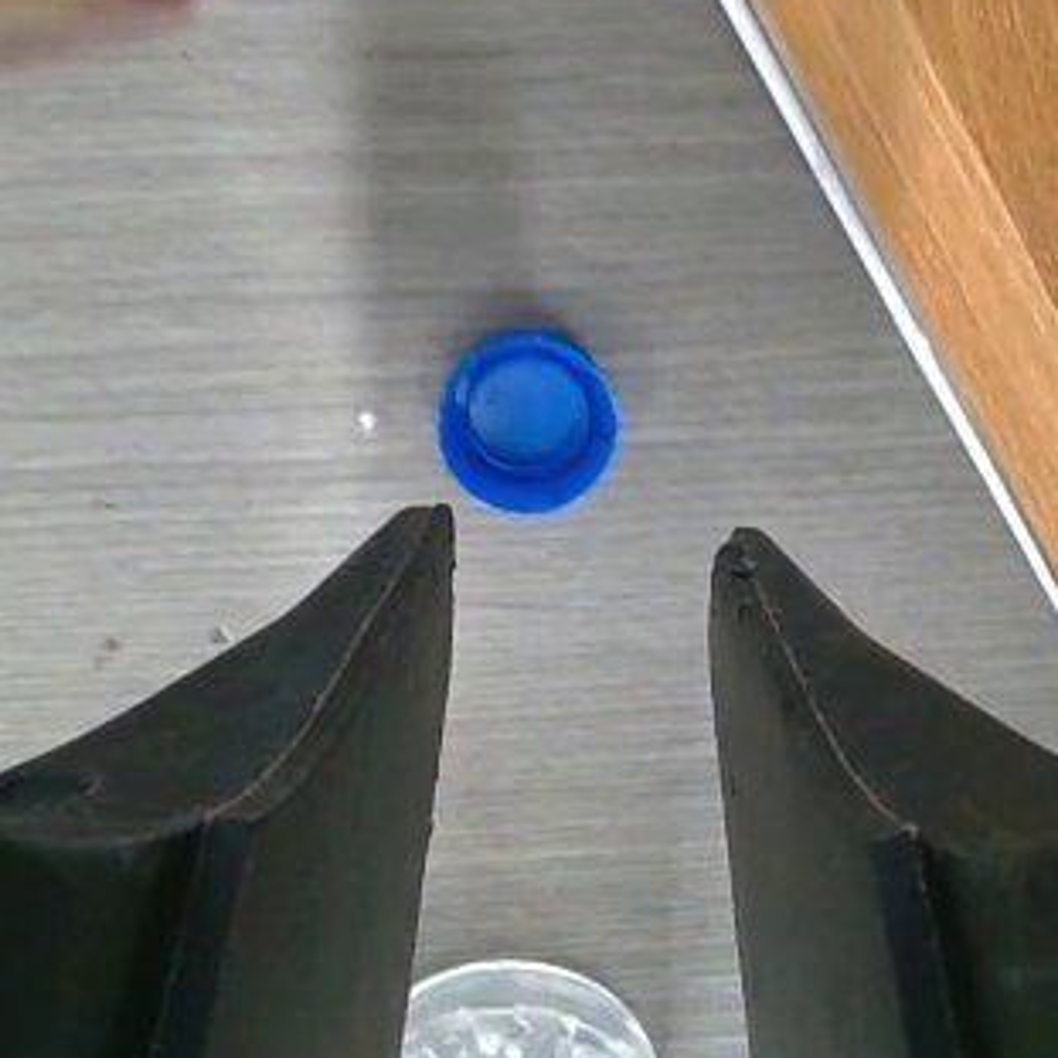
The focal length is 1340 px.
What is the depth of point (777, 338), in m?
0.234
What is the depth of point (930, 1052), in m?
0.058
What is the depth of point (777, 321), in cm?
23.4
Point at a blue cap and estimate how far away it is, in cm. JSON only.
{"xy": [532, 423], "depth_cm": 23.0}
